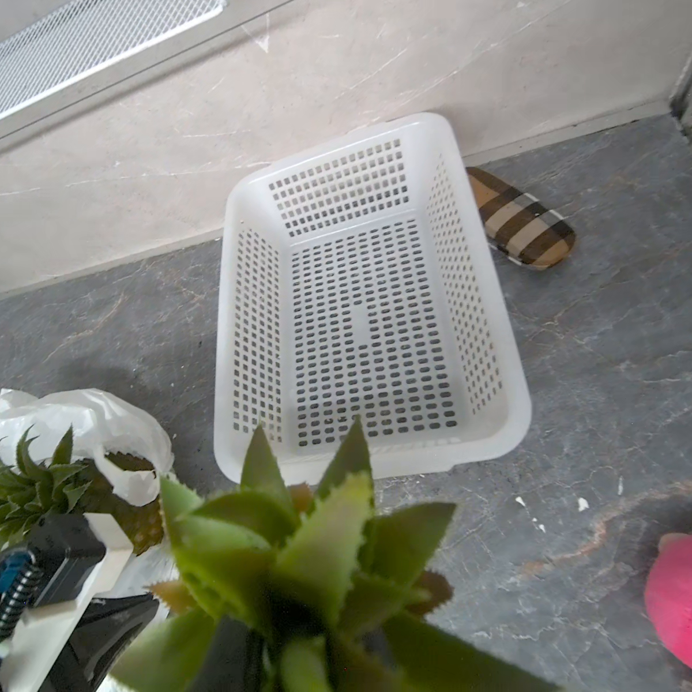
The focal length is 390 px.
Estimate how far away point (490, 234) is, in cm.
42.3
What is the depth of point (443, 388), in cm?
41.1
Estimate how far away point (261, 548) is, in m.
0.077
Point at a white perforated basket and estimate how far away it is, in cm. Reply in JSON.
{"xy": [363, 313], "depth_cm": 46.8}
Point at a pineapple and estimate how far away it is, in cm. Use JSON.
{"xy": [17, 493], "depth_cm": 33.5}
